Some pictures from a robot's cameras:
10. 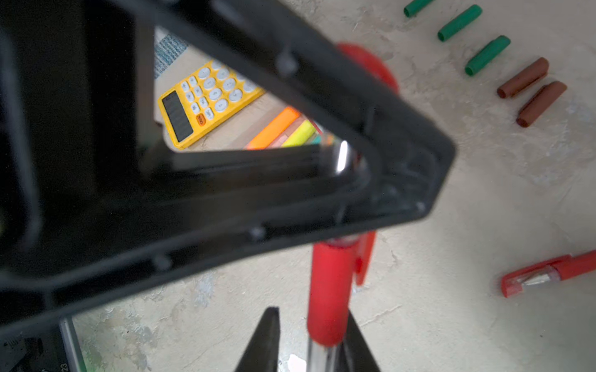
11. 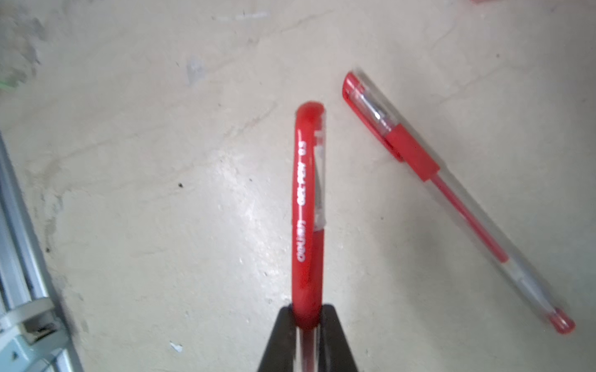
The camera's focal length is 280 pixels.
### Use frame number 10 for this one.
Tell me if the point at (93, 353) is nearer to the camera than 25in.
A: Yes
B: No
A

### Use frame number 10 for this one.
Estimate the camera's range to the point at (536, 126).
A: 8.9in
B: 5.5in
A

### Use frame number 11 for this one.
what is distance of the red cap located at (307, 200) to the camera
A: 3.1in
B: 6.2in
A

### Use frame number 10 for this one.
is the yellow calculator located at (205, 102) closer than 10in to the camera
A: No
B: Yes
A

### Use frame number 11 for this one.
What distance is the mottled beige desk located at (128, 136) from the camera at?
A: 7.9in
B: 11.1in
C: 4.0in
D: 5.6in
A

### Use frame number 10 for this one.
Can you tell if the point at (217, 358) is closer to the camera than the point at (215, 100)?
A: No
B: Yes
B

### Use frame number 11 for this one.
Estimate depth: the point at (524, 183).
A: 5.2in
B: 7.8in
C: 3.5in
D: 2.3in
A

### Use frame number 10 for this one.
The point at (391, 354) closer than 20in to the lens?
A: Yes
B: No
A

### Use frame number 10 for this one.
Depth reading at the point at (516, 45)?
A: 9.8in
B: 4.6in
A

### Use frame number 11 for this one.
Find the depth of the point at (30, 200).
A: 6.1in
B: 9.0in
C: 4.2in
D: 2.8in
B

